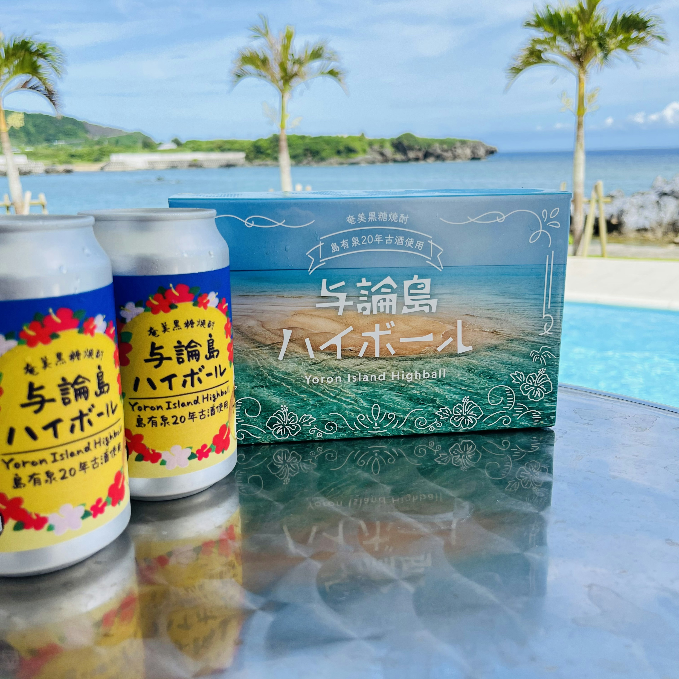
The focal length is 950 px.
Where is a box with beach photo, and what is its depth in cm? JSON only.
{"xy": [392, 309], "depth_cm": 47.7}
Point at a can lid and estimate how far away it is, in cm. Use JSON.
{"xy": [151, 214], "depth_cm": 38.8}
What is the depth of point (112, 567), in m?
0.382
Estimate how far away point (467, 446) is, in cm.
48.0
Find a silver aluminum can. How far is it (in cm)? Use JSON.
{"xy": [173, 347], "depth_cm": 40.3}
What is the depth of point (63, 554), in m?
0.371
